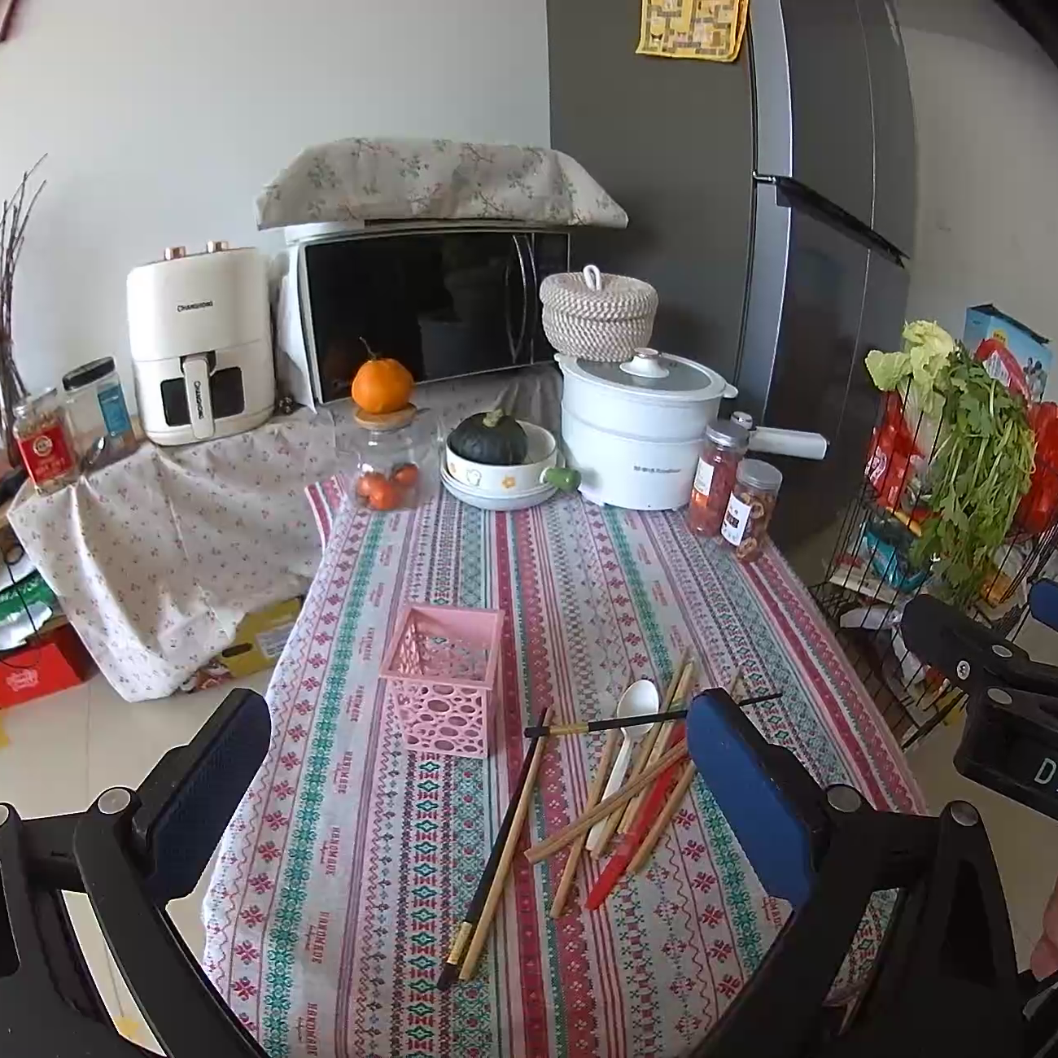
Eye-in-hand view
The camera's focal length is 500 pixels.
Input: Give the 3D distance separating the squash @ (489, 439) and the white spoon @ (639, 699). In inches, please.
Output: Roughly 14.9 inches.
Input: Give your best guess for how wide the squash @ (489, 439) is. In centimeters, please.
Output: Roughly 10.2 centimeters.
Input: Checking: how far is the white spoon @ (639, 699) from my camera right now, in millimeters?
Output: Roughly 406 millimeters.
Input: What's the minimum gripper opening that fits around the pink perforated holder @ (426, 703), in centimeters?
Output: Roughly 7.8 centimeters.
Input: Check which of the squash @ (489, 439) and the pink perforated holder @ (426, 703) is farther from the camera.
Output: The squash.
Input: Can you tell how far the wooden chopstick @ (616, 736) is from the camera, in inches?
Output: Roughly 15.1 inches.
